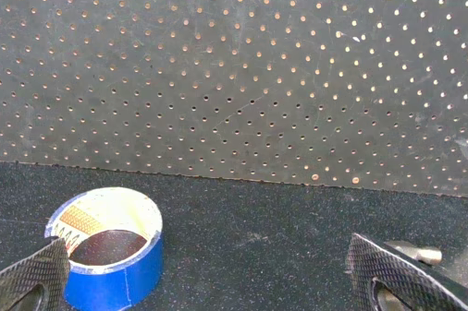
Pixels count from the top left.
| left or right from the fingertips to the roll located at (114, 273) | left |
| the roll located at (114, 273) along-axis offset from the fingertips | 7 centimetres |
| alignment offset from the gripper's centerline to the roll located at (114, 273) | left 7 centimetres, down 10 centimetres |
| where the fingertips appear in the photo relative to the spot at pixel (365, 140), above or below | below |
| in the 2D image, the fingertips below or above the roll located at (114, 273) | above |
